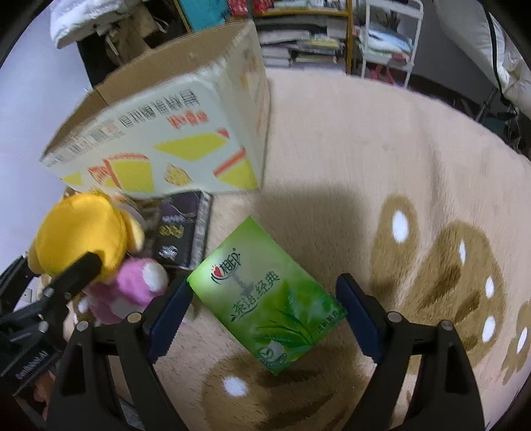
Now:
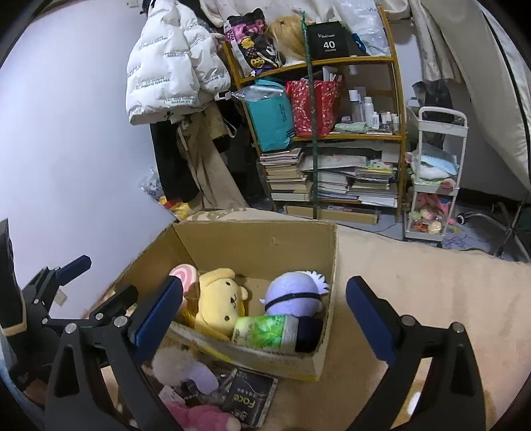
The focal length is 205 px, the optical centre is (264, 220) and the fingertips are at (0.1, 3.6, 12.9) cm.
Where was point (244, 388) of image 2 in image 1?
[169, 214]
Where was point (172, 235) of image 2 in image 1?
[96, 96]
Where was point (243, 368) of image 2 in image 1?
[168, 194]
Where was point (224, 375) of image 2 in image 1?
[150, 214]
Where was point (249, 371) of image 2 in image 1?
[174, 193]
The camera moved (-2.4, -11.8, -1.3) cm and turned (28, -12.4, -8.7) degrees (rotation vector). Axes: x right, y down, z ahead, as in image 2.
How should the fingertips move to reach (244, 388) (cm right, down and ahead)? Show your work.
In image 1: (169, 214)
Lens distortion: too large to triangulate
Depth by eye ~ 16.1 cm
Right of the camera ~ -2.1 cm
Down from the camera ~ 17.9 cm
From the fingertips = (right, down, depth) - fingertips = (-2.1, 17.9, 16.1) - (0.1, 3.6, 12.9) = (-2.2, 14.3, 3.2) cm
Would closing now pinch that exact spot? no
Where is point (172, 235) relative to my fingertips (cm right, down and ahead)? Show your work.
In image 1: (96, 96)
Lens distortion: too large to triangulate
Depth by eye ~ 29.7 cm
Right of the camera ~ -14.5 cm
Down from the camera ~ 2.4 cm
From the fingertips = (right, down, depth) - fingertips = (-14.5, 2.4, 29.7) - (0.1, 3.6, 12.9) = (-14.6, -1.2, 16.8) cm
Would closing now pinch that exact spot? no
